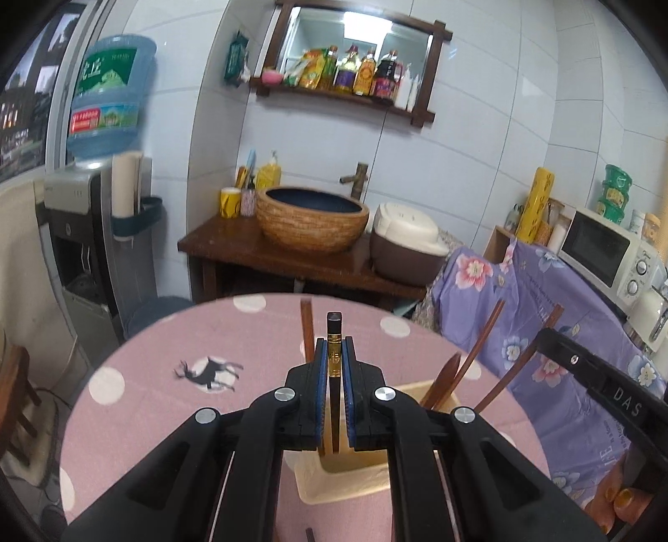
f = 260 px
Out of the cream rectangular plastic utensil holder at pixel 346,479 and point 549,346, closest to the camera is point 549,346.
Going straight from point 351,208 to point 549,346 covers 85.4 cm.
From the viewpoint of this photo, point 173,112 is 54.4 cm away.
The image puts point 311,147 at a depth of 97.3 cm.
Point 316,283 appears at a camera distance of 86.2 cm.
